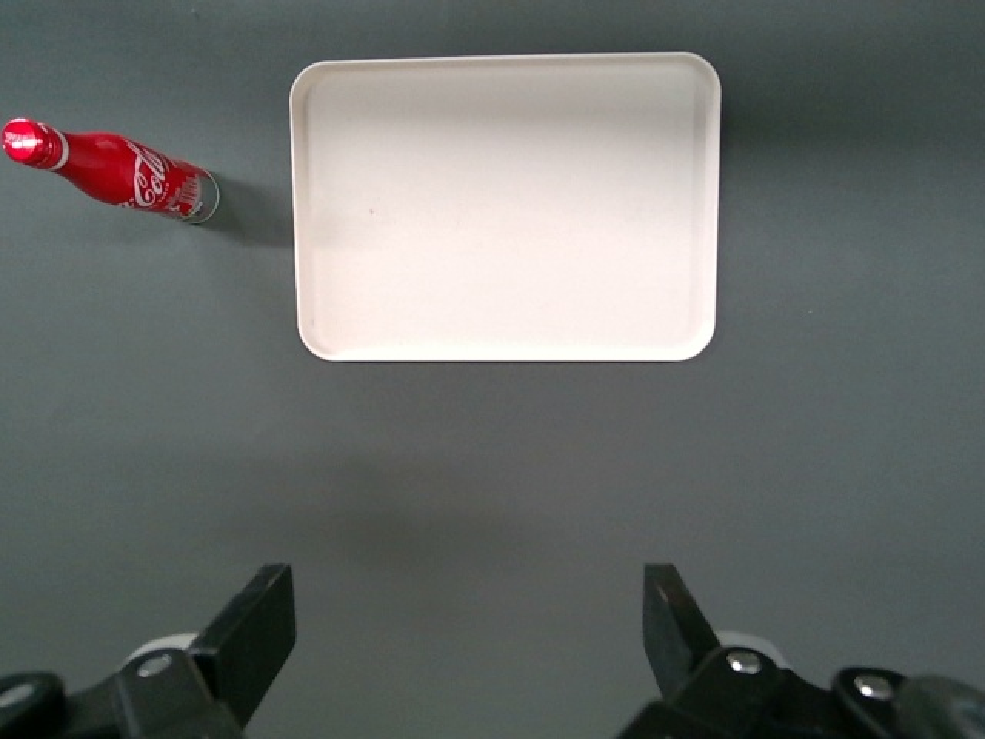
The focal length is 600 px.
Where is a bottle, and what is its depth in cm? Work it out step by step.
Pixel: (116, 170)
Endpoints: (101, 200), (117, 136)
Span in the image = sqrt((117 - 101)^2 + (200 - 136)^2) = 66 px
True span ≈ 5.0 cm
Depth = focal length * true span / span in the image = 600 * 5.0 / 66 = 45.5 cm
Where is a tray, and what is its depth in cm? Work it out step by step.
Pixel: (505, 210)
Endpoints: (293, 207), (717, 207)
Span in the image = 717 - 293 = 424 px
True span ≈ 38.3 cm
Depth = focal length * true span / span in the image = 600 * 38.3 / 424 = 54.2 cm
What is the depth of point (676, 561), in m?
0.55
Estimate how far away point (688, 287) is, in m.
0.53
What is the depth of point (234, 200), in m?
0.55
